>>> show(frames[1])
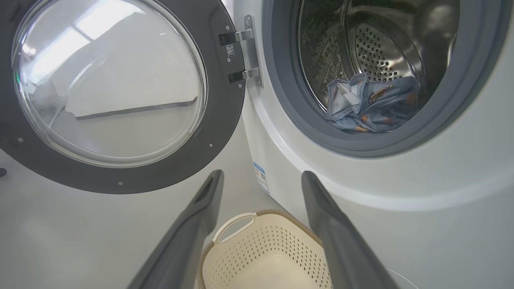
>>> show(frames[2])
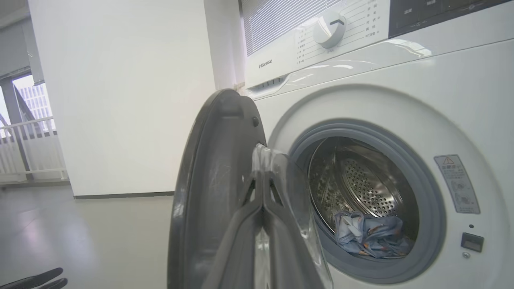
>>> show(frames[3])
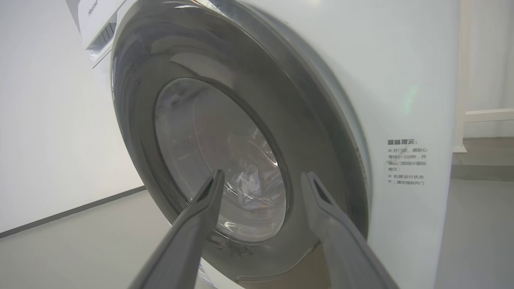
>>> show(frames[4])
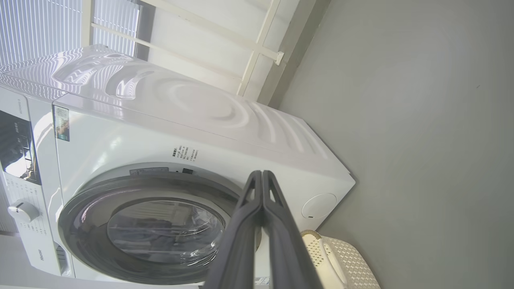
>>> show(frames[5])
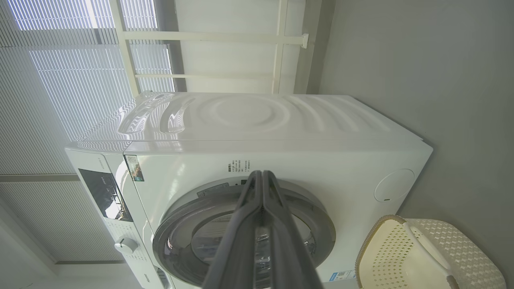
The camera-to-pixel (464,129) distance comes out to 0.403 m.
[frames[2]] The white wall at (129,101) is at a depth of 1.814 m.
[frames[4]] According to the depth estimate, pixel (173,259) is 0.620 m from the camera.
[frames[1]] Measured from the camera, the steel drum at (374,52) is 0.559 m away.
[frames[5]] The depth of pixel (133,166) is 0.409 m.
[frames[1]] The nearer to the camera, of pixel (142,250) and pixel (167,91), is pixel (167,91).
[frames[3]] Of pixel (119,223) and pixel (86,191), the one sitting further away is pixel (86,191).
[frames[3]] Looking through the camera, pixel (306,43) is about 0.175 m away.
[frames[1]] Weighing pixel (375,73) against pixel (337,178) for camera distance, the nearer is pixel (337,178).
